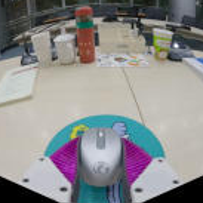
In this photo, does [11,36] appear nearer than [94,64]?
No

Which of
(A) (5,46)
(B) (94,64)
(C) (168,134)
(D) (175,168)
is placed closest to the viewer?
(D) (175,168)

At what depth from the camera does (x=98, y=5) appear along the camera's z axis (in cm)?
398.3

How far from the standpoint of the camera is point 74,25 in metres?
1.385

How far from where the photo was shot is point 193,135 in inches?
8.96

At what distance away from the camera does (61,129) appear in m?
0.261

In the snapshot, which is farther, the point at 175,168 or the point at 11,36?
the point at 11,36

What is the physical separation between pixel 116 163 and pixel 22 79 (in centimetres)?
44.6

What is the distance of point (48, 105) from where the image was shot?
32.1 centimetres

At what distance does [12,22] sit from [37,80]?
5.370 m

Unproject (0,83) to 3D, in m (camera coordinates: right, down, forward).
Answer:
(-0.410, -0.061, 0.404)

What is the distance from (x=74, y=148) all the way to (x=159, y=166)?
0.079 m

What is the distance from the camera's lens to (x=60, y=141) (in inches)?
9.40

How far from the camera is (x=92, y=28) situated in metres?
0.427

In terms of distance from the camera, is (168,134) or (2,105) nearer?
(168,134)

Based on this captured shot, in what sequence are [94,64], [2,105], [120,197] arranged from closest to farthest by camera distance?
1. [120,197]
2. [2,105]
3. [94,64]

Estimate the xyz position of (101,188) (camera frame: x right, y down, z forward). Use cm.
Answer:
(0.0, 13.9, 17.0)

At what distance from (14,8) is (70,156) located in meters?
5.768

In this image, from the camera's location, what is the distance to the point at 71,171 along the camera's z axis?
0.085 m

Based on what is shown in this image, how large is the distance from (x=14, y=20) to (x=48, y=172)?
5.731 meters

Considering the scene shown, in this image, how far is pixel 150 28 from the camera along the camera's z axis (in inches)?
56.81

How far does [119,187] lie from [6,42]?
228.96 inches

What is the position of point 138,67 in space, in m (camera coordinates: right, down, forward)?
(0.140, -0.126, 0.463)
